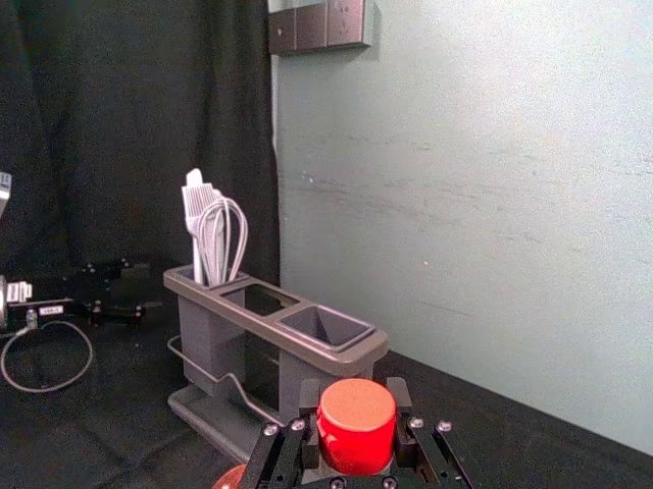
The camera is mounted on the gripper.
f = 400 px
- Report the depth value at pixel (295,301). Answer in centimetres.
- 35.6 cm from the camera.
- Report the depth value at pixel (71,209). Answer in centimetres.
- That's 82.4 cm.
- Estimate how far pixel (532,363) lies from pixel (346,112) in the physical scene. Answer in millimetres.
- The distance is about 632 mm.
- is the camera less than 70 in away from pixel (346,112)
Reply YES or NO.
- YES
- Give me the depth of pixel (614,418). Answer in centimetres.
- The depth is 68.1 cm.
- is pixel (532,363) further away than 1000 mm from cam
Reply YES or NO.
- NO
